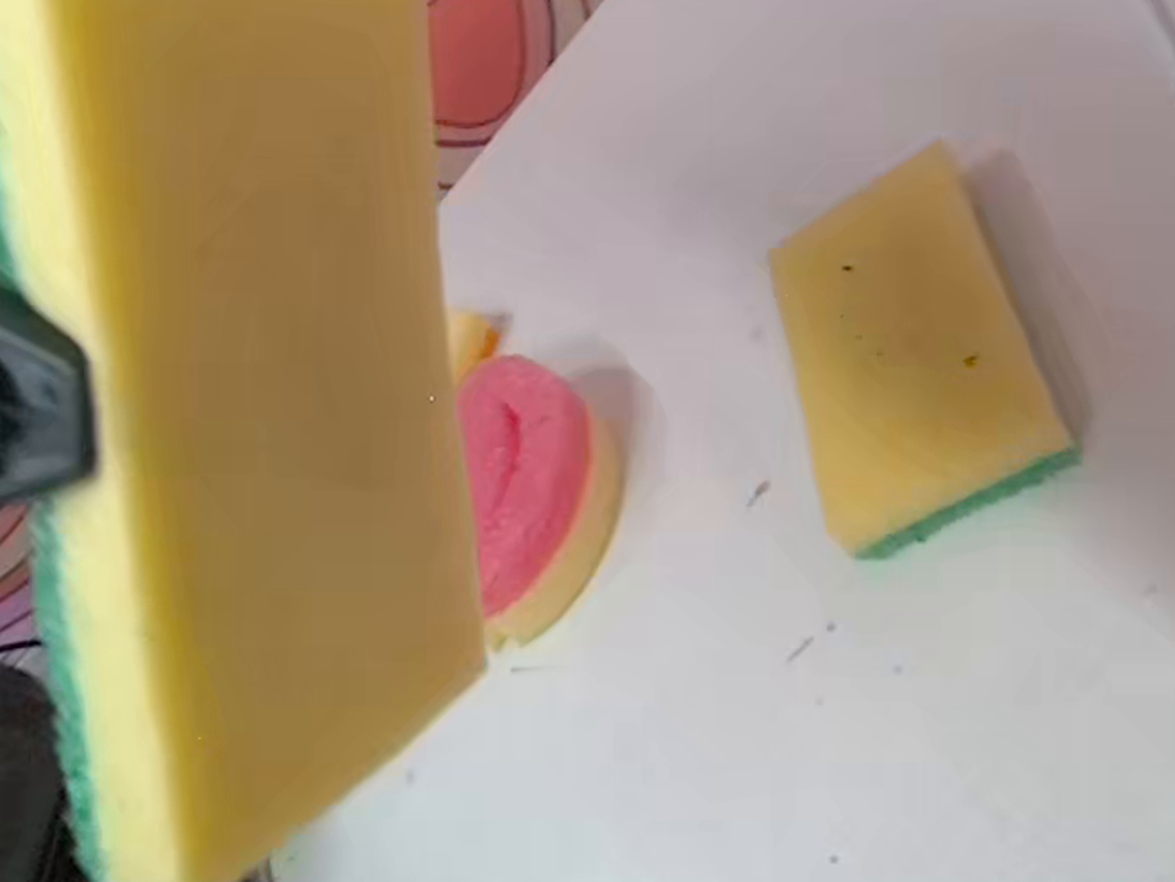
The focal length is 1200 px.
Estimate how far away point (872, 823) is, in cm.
31.1
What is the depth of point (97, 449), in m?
0.146
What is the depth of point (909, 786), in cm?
30.9
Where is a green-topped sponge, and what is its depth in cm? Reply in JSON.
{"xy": [925, 399], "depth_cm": 34.7}
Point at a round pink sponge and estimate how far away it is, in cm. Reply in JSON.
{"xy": [545, 457], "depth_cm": 43.2}
